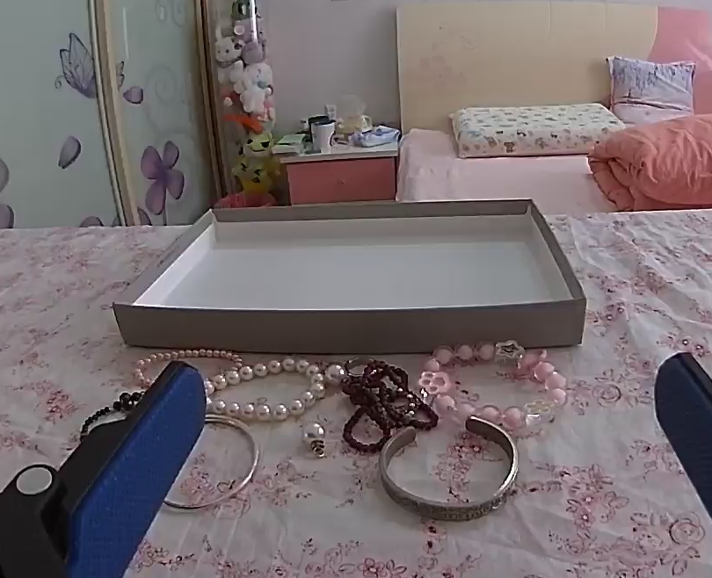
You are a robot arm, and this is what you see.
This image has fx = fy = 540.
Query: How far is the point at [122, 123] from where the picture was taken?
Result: approximately 1.64m
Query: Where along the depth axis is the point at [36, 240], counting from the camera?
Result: approximately 0.62m
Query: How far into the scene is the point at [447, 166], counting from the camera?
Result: approximately 1.79m
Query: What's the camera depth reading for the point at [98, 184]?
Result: approximately 1.57m
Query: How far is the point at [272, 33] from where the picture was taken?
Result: approximately 2.22m
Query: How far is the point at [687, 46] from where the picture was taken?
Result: approximately 1.93m
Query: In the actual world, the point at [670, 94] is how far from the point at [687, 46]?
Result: approximately 0.30m
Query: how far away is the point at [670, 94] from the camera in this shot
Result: approximately 1.93m
